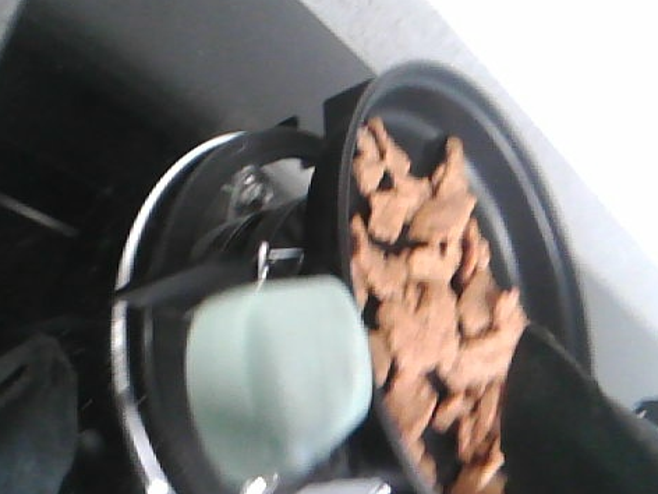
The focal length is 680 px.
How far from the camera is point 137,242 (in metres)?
0.232

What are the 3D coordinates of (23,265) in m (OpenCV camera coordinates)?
(-0.093, 0.006, 0.207)

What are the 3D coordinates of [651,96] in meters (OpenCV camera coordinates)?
(0.242, -0.113, 0.525)

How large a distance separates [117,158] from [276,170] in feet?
0.244

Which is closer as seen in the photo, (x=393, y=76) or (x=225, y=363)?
(x=225, y=363)

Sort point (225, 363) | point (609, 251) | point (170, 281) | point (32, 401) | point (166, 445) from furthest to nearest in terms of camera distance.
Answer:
point (609, 251)
point (166, 445)
point (170, 281)
point (225, 363)
point (32, 401)

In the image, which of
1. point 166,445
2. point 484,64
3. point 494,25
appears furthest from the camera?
point 484,64

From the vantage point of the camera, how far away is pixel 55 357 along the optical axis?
3.73 inches

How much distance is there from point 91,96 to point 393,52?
223 millimetres

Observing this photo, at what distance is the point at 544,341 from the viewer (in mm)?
101

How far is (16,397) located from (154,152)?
17.9 centimetres

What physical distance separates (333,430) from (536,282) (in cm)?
19.9

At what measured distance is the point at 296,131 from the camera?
0.979 feet

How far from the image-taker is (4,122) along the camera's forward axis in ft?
0.702

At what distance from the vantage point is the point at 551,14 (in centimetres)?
46.6

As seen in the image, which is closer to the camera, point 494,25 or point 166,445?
point 166,445

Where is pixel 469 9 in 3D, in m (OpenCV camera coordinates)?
(0.095, -0.162, 0.470)

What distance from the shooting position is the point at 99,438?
0.696 feet

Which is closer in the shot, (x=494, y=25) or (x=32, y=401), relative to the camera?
(x=32, y=401)

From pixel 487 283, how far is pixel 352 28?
0.190 m

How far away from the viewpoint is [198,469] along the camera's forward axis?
220 mm

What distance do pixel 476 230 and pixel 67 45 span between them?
0.166 meters

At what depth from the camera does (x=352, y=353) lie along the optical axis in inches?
5.41
